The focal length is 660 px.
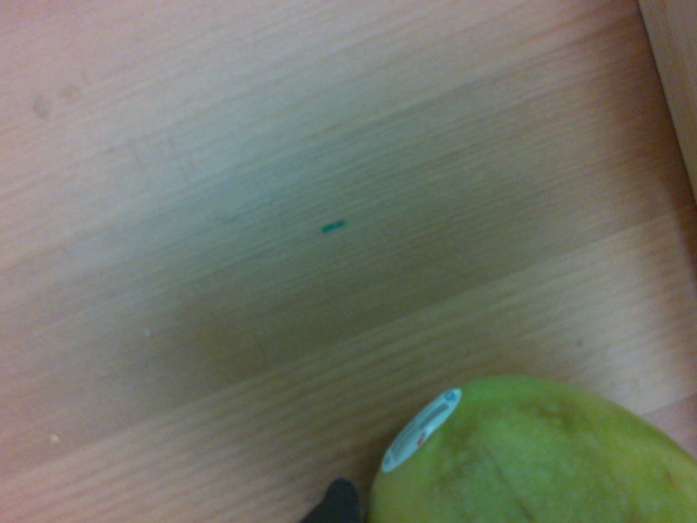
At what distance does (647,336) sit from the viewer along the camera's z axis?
15.7 centimetres

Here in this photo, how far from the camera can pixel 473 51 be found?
0.15 meters

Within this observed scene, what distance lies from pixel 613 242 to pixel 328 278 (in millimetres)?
66

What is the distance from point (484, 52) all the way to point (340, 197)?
45mm

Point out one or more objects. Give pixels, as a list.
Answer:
- apple [538,458]

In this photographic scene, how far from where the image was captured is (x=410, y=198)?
0.490 ft

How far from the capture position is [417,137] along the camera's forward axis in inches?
5.83

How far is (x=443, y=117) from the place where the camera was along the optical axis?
0.15 metres

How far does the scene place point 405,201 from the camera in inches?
5.88

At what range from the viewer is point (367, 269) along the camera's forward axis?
15.0cm

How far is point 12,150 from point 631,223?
0.14 metres

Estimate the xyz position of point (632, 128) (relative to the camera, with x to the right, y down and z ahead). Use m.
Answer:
(0.064, -0.029, 0.151)

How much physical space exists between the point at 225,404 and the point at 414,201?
0.06 metres

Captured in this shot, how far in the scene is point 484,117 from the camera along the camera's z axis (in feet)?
0.49

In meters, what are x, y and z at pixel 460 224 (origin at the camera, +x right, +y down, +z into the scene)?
(0.025, -0.007, 0.151)
